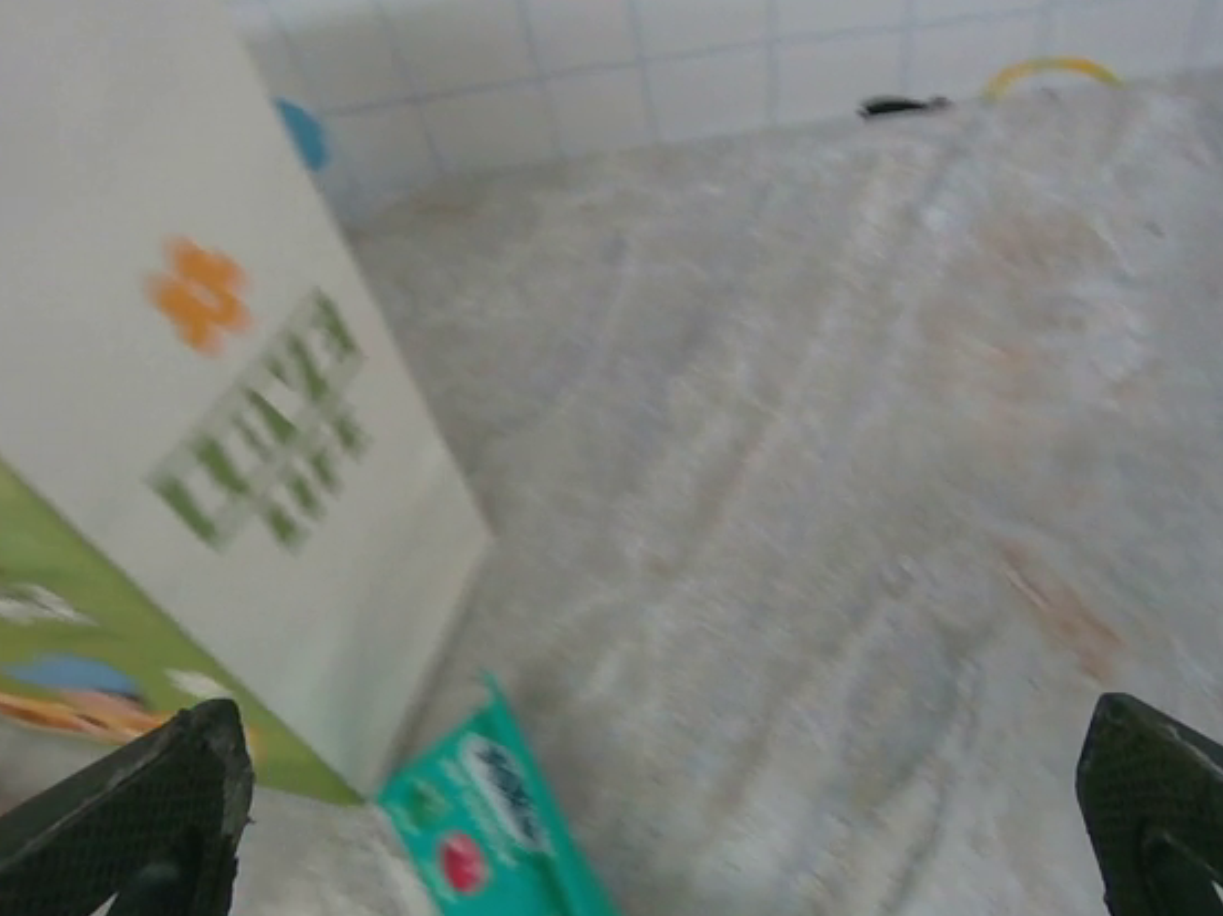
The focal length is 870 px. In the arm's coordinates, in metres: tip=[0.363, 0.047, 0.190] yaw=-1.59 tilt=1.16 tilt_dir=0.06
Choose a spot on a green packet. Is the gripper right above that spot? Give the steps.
Green packet: at (514, 890)
Spot straight below the gripper: below the image
Gap right in the image ~ -0.072 m
Gap up in the image ~ 0.021 m
Image right, in the arm's axes = (cos(yaw), sin(yaw)) = (cos(-1.59), sin(-1.59)) = (-0.019, -1.000)
Image up, in the arm's axes = (-sin(yaw), cos(yaw)) = (1.000, -0.019)
Move = gap right * image right + gap up * image up = -0.072 * (-0.019, -1.000) + 0.021 * (1.000, -0.019) = (0.022, 0.072) m
New position = tip + move = (0.363, 0.047) + (0.022, 0.072) = (0.385, 0.119) m
Distance to move = sqrt(0.022**2 + 0.072**2) = 0.075 m
Lined up (within 0.02 m)? 0.075 >= 0.02, so no
